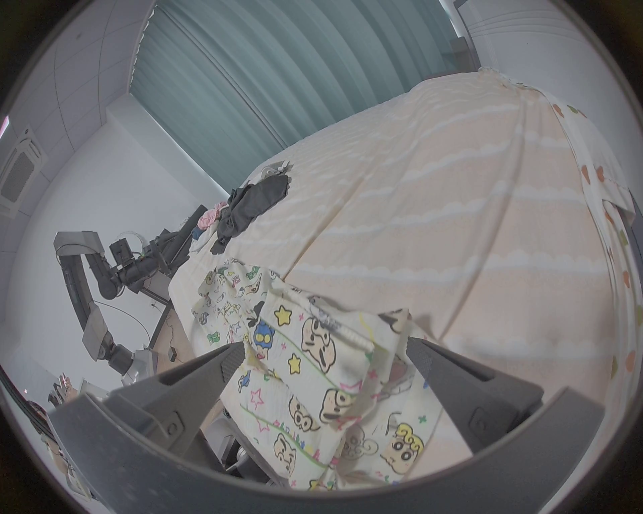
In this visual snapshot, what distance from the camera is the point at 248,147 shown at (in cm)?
172.6

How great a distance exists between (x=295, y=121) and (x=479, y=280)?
179.2 cm

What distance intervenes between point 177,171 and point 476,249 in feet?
10.609

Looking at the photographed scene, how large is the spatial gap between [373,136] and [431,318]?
0.525 m

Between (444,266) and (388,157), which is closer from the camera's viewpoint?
(444,266)

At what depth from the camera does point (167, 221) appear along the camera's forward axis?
205.5 centimetres

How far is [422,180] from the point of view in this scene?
0.207m

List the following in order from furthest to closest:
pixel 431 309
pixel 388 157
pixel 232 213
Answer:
pixel 232 213
pixel 388 157
pixel 431 309

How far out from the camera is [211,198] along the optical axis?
8.093 ft

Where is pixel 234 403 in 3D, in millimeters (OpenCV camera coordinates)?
(-144, 245, 217)

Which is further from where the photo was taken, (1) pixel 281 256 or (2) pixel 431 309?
(1) pixel 281 256

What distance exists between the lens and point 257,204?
619 mm

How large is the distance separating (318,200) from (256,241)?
0.220 meters

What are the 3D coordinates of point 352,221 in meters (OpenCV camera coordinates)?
(0.052, -0.060, 0.286)

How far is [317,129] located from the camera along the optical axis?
1.348 meters

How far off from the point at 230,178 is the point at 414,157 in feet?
8.971

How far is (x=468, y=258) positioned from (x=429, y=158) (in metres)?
0.160

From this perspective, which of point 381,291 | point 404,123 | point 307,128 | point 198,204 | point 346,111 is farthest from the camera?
point 198,204

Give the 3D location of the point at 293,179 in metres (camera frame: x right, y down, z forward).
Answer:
(-0.110, -0.308, 0.652)

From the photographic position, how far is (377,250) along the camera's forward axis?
224 millimetres

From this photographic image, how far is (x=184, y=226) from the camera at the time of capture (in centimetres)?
214.0

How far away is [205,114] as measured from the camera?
141.4 cm

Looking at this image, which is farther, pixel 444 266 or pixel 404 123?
pixel 404 123
